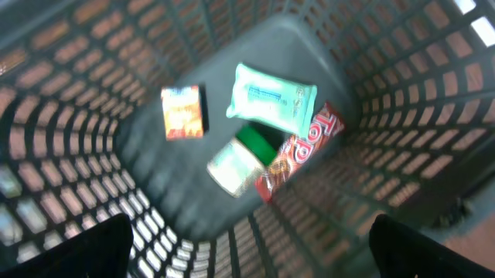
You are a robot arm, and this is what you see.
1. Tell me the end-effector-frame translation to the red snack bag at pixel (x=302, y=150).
80mm to the right; 113mm down; 267mm forward.
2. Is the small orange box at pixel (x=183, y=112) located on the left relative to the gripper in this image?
Yep.
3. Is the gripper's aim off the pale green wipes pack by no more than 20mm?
Nope.
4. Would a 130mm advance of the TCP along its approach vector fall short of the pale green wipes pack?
Yep.
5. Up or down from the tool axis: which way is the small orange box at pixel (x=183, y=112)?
Down.
